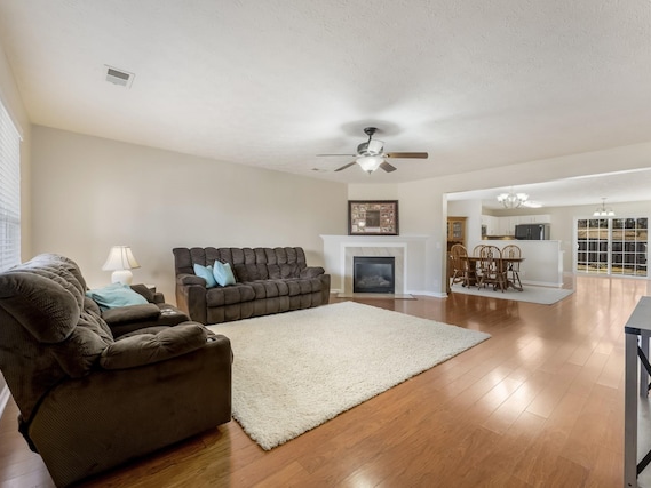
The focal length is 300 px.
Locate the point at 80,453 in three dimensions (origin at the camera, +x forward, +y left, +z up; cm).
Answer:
(135, 110, -94)

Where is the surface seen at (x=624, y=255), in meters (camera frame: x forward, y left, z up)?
(8.72, -8.67, -0.33)

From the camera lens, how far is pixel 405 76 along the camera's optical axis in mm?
2303

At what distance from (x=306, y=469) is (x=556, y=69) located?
9.99 feet

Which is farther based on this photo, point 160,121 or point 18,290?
point 160,121

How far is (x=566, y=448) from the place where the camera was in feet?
5.34

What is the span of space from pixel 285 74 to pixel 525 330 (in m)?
3.91

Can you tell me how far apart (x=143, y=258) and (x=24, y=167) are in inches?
62.8

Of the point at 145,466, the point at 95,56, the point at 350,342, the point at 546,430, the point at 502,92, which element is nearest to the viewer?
the point at 145,466

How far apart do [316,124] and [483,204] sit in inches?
303

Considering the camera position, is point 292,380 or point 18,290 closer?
point 18,290

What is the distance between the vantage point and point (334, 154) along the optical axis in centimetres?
399

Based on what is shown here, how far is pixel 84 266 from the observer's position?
148 inches

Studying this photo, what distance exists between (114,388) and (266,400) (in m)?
0.96

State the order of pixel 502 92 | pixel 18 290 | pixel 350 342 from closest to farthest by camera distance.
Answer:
pixel 18 290 → pixel 502 92 → pixel 350 342

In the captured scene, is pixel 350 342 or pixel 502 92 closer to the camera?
pixel 502 92

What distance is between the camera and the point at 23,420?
129 cm

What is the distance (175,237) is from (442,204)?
191 inches

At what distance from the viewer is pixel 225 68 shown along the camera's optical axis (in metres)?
2.22

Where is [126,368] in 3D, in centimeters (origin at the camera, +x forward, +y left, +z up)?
(145, 96, -60)

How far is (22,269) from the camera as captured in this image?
145cm

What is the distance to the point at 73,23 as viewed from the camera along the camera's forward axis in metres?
1.80

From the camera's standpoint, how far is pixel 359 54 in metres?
2.04
